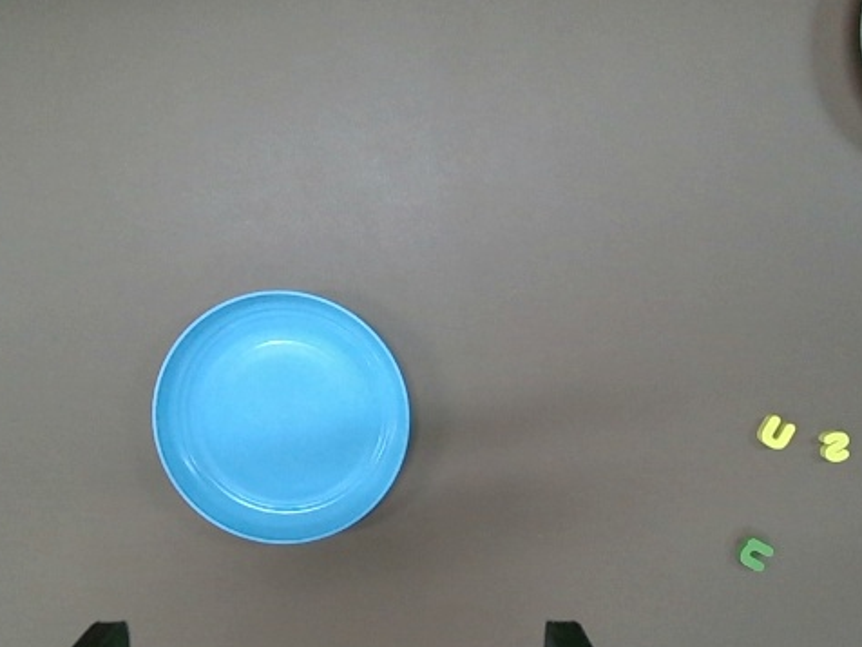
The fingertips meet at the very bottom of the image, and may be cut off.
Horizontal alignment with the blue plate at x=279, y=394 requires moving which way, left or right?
left
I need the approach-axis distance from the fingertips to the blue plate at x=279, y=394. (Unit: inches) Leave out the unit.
15.5
